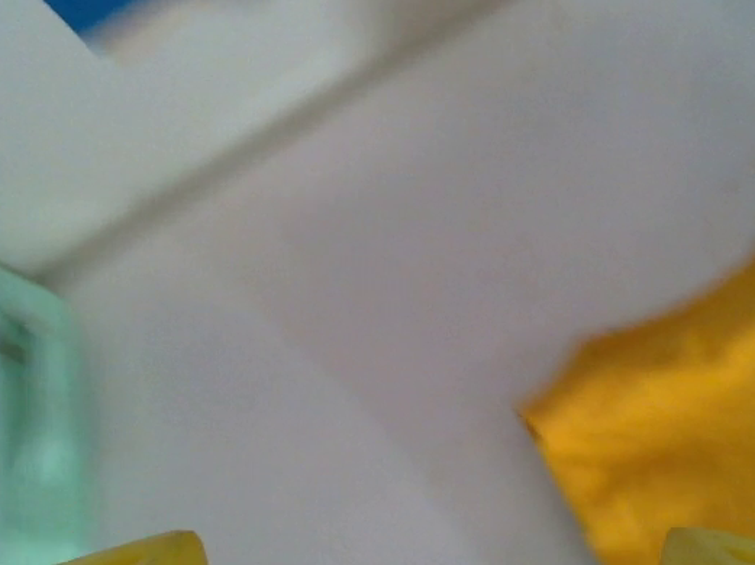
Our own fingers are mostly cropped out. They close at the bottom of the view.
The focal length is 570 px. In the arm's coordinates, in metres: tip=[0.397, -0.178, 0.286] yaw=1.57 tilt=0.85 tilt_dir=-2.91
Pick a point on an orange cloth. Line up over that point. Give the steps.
Orange cloth: pixel (729, 413)
Where the gripper would land: (547, 564)
Gap right in the picture ≈ 0.110 m
Gap up in the picture ≈ 0.078 m
Picture right, in the arm's axes = (cos(yaw), sin(yaw)) = (cos(1.57), sin(1.57)) = (0.001, 1.000)
Picture up, in the arm's axes = (-sin(yaw), cos(yaw)) = (-1.000, 0.001)
Move = gap right × picture right + gap up × picture up = 0.110 × (0.001, 1.000) + 0.078 × (-1.000, 0.001) = (-0.078, 0.110) m
Target = tip + move = (0.397, -0.178) + (-0.078, 0.110) = (0.319, -0.068) m
Length of the move = √((-0.078)² + 0.110²) = 0.135 m
Lined up to begin with (within 0.02 m)? 0.135 ≥ 0.02, so no
